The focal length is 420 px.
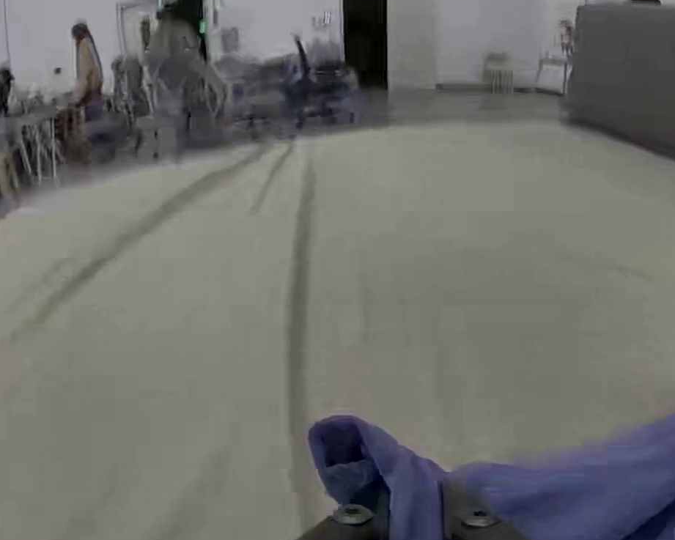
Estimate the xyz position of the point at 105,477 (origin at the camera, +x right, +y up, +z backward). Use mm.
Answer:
(-195, -157, -280)

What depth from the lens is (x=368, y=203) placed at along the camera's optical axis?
2.310ft

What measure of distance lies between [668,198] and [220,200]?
36.47 inches

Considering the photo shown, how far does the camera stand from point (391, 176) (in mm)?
838

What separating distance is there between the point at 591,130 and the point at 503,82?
6.518 m

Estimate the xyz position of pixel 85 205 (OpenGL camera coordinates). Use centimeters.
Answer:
(-64.4, 17.1, -94.9)

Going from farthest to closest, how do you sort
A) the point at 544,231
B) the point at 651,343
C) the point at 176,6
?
the point at 176,6
the point at 544,231
the point at 651,343

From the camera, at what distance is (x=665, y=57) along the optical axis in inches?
35.47

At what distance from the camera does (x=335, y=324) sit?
16.56 inches

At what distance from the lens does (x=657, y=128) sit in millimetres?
1003

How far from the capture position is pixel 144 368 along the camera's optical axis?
392mm

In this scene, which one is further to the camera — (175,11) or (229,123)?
(175,11)

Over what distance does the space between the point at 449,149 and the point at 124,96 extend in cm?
450.3

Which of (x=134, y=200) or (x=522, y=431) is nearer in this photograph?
(x=522, y=431)

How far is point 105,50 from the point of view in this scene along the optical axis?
5402 millimetres

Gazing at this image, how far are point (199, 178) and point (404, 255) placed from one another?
0.638 meters

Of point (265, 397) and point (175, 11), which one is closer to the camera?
point (265, 397)

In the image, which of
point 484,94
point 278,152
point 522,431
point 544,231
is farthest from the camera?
point 484,94

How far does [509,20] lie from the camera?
6.380 metres

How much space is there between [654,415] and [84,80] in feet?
18.266

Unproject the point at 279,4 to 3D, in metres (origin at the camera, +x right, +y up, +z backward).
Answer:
(-1.068, 4.123, -5.721)

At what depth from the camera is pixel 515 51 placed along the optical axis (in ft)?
21.919

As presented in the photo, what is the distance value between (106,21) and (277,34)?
2744 mm
